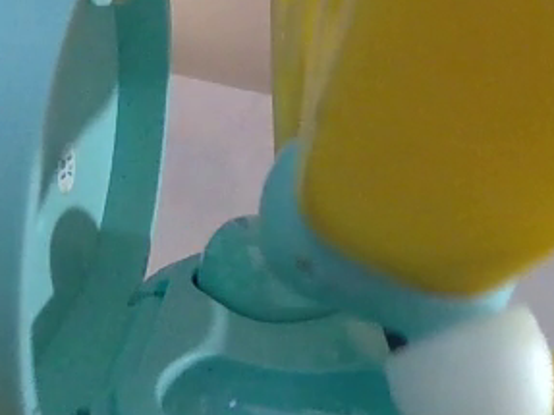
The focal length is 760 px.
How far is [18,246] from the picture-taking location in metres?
0.046

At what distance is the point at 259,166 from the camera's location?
2.046 ft

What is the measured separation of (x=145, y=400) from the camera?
0.210 ft

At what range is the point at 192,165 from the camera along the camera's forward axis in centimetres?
63.1

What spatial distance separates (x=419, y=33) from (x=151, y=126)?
0.058m

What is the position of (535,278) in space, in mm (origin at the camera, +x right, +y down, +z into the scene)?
(169, 46, 498)

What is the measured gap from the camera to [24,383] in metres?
0.055

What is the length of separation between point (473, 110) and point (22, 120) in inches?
1.04

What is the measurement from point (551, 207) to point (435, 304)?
0.014 meters

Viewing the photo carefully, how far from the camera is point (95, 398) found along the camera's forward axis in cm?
6.8

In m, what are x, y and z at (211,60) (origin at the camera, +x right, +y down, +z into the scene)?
(-0.073, -0.164, 0.841)

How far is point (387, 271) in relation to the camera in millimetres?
55

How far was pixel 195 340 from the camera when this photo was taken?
7.1 centimetres

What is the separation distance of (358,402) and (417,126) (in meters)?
0.032

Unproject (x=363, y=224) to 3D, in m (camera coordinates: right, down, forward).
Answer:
(0.006, 0.001, 0.052)

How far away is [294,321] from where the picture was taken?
0.075m
